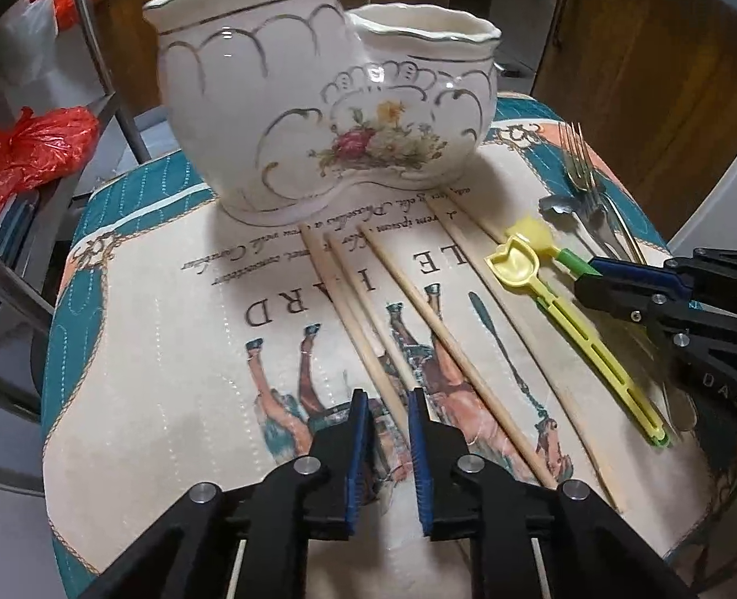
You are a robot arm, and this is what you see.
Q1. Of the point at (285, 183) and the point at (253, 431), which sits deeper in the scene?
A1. The point at (285, 183).

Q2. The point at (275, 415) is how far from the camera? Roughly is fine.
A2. 13 cm.

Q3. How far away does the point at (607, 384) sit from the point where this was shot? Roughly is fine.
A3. 13 cm.

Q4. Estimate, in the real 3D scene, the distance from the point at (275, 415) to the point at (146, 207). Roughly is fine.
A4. 17 cm.

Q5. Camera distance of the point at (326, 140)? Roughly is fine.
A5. 14 cm.

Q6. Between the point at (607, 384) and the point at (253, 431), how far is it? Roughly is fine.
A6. 16 cm.

